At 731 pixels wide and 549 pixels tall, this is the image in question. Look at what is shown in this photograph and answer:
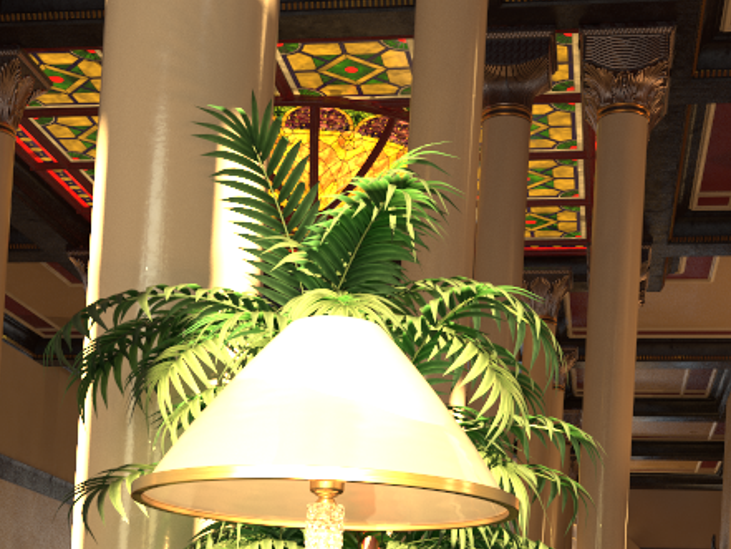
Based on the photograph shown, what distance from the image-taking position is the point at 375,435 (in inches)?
55.9

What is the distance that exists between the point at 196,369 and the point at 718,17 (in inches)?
380

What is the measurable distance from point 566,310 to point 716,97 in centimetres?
731

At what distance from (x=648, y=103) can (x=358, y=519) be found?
31.0 ft

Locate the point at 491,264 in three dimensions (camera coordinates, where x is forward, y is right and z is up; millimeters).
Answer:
(10604, 882, 53)

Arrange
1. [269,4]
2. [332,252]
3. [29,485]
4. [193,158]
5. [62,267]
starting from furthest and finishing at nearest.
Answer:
[29,485] > [62,267] > [269,4] > [193,158] > [332,252]

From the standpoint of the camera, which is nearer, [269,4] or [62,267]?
[269,4]

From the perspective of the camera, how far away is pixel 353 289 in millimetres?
2471

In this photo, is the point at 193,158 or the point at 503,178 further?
the point at 503,178

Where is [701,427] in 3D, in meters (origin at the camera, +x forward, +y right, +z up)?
(25.91, 6.01, -2.67)

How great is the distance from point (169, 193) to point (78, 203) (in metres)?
13.1

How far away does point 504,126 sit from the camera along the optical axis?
35.7 feet

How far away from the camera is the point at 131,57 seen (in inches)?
118

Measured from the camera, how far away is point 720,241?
50.0 feet

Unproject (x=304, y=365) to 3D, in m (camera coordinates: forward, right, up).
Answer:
(1.50, -0.06, -0.09)

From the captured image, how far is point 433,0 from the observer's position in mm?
7452

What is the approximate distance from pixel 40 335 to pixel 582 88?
12.3 m

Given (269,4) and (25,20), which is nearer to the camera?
(269,4)

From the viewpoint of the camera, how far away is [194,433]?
4.87 feet

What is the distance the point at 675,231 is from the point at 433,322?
13.4m

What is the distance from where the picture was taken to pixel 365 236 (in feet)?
7.76

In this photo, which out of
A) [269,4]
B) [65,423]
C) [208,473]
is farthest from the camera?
[65,423]

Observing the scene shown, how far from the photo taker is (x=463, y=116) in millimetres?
7283
